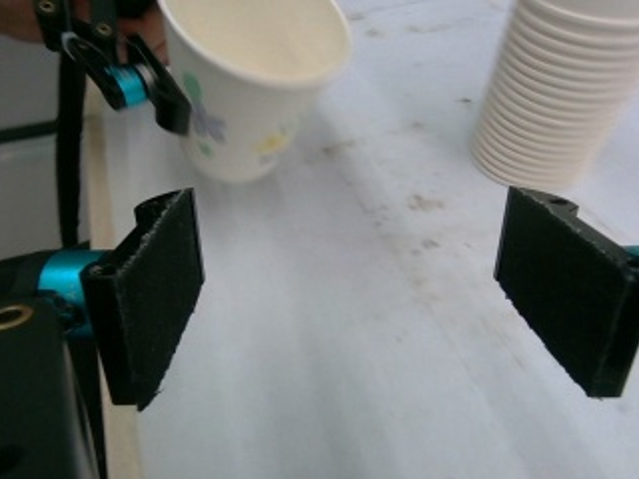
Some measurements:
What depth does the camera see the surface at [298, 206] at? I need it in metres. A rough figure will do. ~0.26 metres
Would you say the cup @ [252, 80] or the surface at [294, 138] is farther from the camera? The surface at [294, 138]
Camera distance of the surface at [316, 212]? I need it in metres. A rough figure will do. ~0.26 metres
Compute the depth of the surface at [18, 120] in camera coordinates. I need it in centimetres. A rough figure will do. ~138 centimetres
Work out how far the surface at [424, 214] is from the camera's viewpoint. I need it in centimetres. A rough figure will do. ~25 centimetres
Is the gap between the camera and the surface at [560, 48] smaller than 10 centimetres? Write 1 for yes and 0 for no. 0
